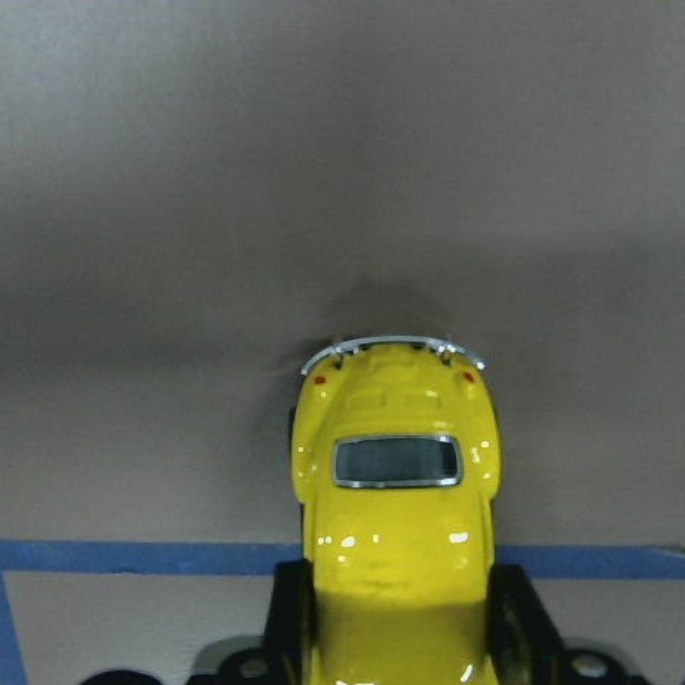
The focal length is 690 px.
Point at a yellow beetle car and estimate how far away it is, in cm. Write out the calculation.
Position in the image: (394, 434)
Opposite edges: (304, 525), (491, 524)
Size in pixels = sqrt((491 - 304)^2 + (525 - 524)^2) = 187 px
True size: about 3.9 cm
Distance from the camera = focal length * true size / size in pixels = 690 * 3.9 / 187 = 14.4 cm
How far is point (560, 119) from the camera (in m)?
0.146
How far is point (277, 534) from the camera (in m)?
0.184
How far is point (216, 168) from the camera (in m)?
0.156
